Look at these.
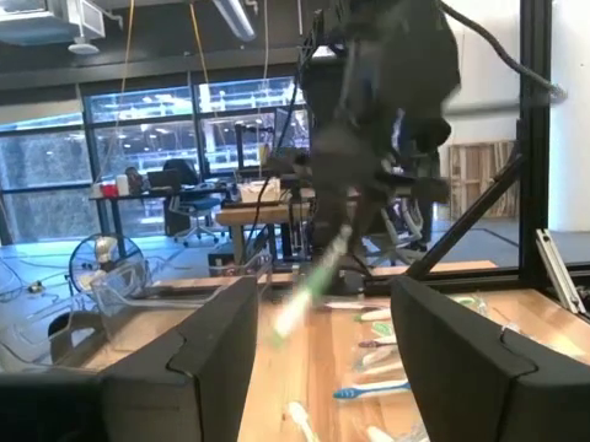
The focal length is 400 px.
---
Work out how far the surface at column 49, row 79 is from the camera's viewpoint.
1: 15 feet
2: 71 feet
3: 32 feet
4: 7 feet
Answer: 1
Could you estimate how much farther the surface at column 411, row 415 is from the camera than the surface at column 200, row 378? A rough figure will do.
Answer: 1 foot
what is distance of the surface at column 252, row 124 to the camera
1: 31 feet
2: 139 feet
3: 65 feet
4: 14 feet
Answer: 4
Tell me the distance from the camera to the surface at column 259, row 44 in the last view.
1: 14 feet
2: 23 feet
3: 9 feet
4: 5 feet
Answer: 1
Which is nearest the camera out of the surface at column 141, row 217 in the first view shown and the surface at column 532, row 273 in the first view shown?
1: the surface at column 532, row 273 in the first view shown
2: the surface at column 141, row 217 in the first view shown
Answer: 1
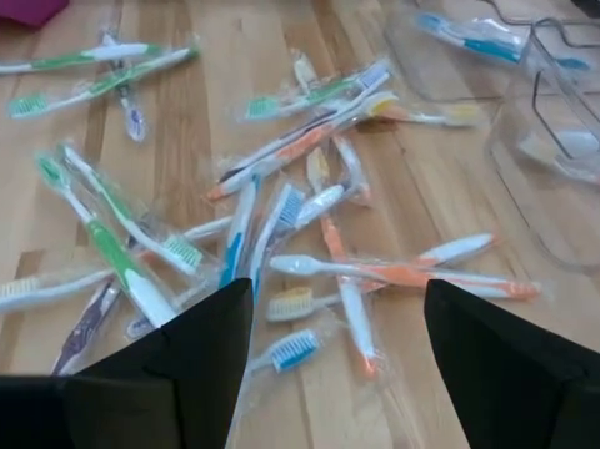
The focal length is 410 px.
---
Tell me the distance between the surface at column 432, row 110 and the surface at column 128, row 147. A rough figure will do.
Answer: 1 foot
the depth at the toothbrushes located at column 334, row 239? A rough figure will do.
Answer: 1 foot
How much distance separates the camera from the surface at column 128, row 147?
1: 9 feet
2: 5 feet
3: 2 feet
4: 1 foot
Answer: 4
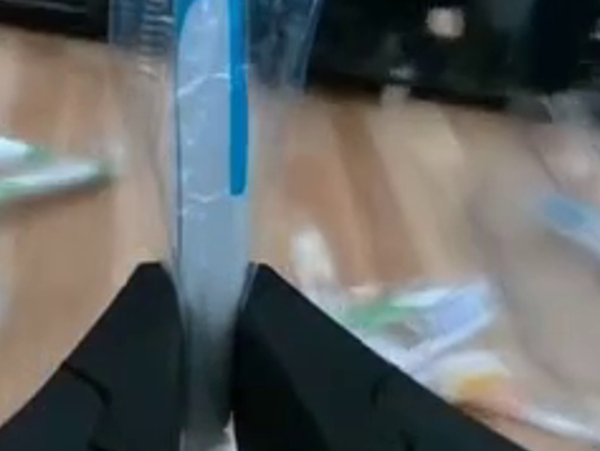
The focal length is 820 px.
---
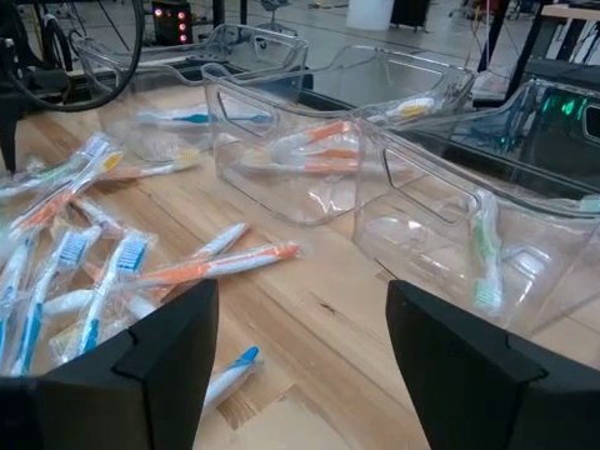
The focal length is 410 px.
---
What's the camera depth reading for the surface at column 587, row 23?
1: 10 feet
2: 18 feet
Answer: 1
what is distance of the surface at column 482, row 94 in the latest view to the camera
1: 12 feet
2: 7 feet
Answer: 1
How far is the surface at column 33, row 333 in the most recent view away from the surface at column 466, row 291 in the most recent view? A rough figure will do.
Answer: 1 foot
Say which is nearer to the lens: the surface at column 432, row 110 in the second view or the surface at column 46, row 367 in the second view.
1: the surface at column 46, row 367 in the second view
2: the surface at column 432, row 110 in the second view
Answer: 1
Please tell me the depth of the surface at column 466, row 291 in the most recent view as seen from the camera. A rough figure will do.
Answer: 1 foot
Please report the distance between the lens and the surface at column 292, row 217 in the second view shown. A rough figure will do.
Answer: 1 foot
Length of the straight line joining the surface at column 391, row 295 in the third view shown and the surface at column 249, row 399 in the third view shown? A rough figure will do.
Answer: 1 foot
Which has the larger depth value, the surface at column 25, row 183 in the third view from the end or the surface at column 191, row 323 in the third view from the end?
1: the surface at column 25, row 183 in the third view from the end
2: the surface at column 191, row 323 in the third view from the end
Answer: 1
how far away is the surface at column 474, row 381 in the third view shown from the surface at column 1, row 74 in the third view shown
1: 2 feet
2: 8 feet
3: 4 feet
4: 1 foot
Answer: 4
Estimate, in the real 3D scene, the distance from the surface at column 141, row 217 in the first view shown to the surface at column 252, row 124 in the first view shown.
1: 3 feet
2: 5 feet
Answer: 2
